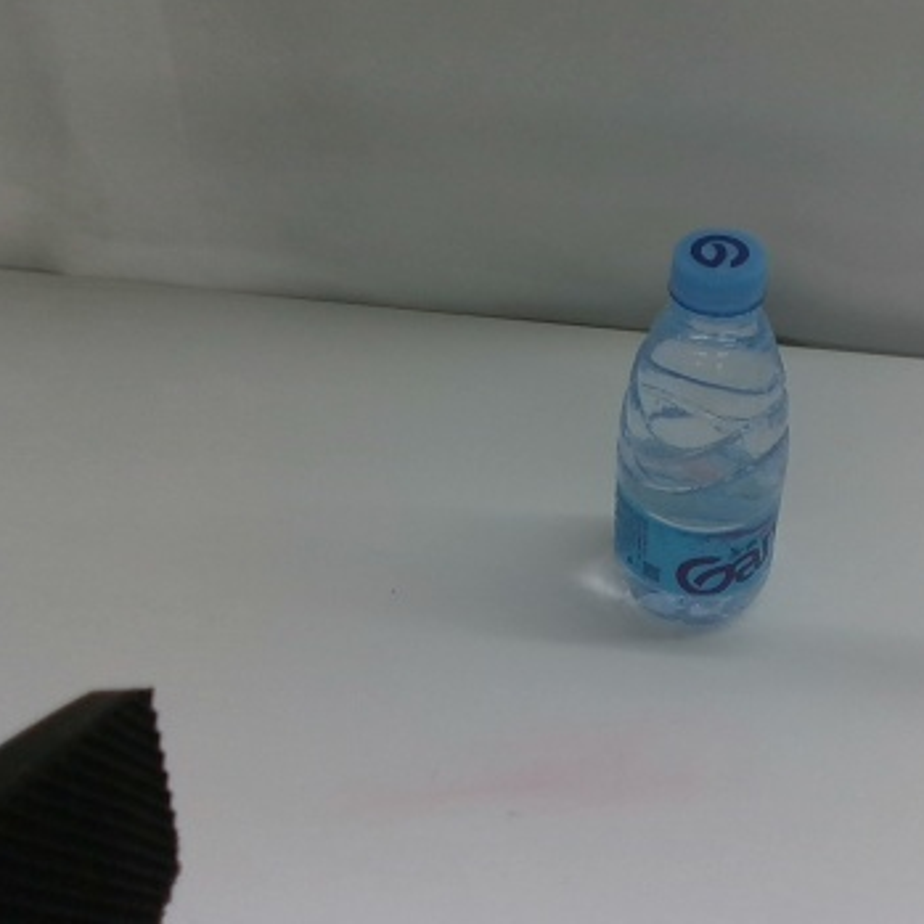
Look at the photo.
Q: Which of the image's two halves, right or left, should you print if you want the bottle at <702, 446> out of the print?
A: Left.
Q: Moving sideways at a steady speed, the bottle at <702, 446> would exit the picture quickest by heading which way, left or right?
A: Right.
